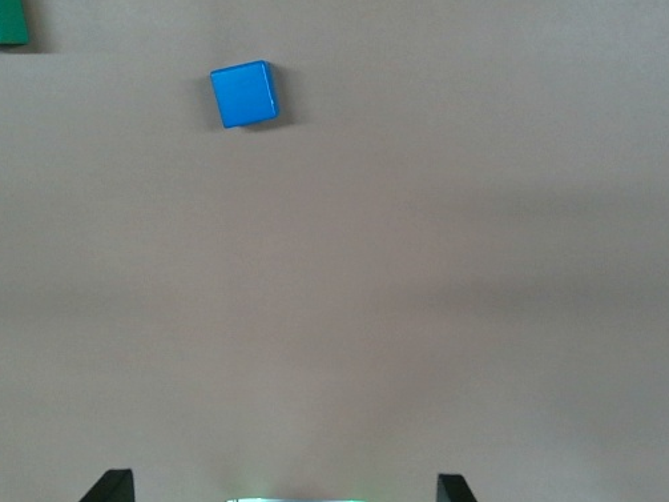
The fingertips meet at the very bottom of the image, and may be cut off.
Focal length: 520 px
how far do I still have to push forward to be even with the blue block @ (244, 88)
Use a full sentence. The fingertips would draw even with the blue block @ (244, 88) after a forward move of 12.7 in.
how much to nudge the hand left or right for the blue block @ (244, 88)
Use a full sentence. Measured sideways from the fingers, the position of the blue block @ (244, 88) is 2.3 in left.
